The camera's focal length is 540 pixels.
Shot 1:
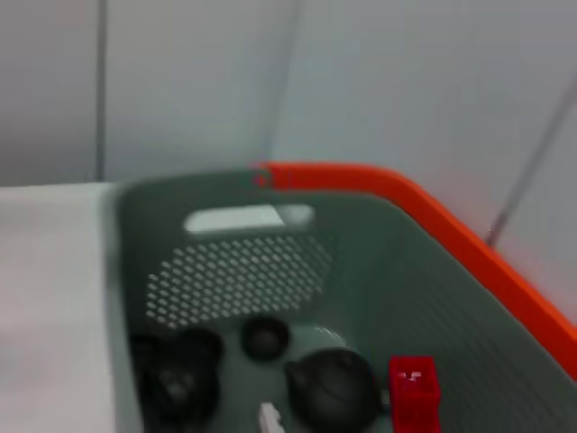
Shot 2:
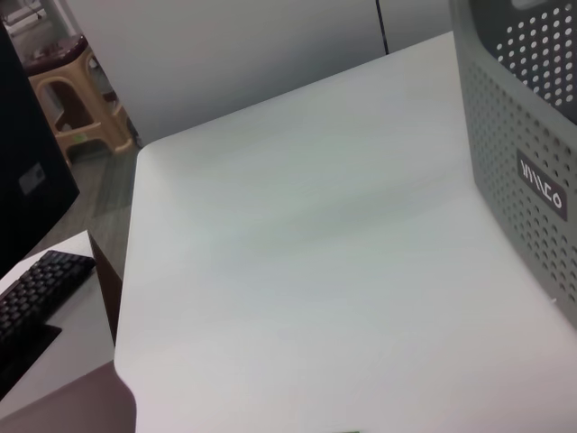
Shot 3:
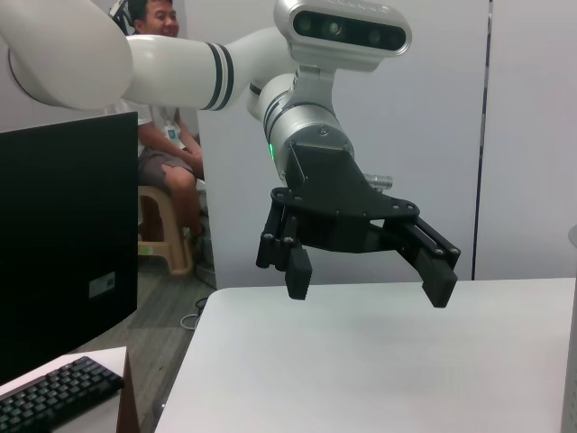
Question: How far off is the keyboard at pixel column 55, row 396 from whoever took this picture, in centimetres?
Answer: ~86.5 centimetres

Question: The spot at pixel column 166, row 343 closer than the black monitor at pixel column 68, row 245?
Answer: no

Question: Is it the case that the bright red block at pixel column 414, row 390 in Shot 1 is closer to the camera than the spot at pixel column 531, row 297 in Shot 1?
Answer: no

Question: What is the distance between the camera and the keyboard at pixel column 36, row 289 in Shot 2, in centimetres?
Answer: ~90.6 centimetres

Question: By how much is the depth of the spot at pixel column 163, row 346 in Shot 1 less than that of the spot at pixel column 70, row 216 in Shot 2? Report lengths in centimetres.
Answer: 177.8 centimetres

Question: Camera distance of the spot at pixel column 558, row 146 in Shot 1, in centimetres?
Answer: ~42.1 centimetres

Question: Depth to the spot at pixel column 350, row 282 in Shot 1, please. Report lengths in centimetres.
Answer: ~55.4 centimetres

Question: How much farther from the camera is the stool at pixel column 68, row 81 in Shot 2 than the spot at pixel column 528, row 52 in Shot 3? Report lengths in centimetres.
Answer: 163.7 centimetres

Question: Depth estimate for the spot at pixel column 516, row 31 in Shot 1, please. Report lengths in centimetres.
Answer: ~45.8 centimetres

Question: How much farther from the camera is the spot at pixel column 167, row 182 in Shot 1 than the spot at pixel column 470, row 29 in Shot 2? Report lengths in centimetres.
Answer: 8.1 centimetres

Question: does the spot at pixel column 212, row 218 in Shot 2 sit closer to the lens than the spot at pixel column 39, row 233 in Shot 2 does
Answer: yes

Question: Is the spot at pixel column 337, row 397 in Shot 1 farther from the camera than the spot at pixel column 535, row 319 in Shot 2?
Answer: yes

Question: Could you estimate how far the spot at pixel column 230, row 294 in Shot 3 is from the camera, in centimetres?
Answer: ~76.7 centimetres

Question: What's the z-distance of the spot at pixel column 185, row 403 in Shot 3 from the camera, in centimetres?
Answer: ~55.1 centimetres

